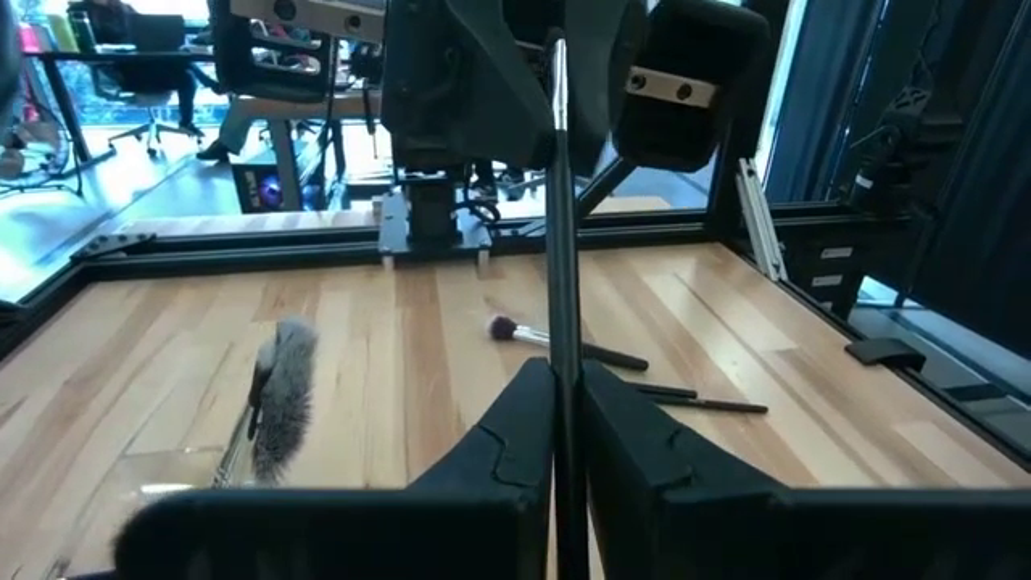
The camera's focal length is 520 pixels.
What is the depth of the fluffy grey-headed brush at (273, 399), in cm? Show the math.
True size ≈ 2.3 cm
Opposite edges: (252, 398), (310, 403)
Apparent size = sqrt((310 - 252)^2 + (403 - 398)^2) = 58 px
Depth = focal length * true size / apparent size = 520 * 2.3 / 58 = 20.6 cm
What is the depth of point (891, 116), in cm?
64.9
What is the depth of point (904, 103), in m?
0.64
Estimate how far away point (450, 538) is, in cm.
3.6
